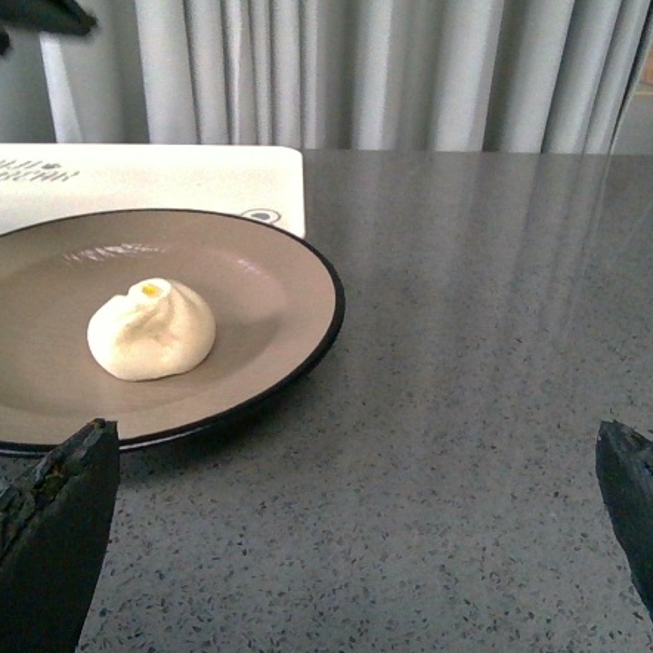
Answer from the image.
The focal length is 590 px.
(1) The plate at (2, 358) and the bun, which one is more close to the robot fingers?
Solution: Closest is the bun.
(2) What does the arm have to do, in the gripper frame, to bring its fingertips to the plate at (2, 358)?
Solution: It's 0.157 m to the left, 0.100 m down and 0.164 m forward in the gripper's frame.
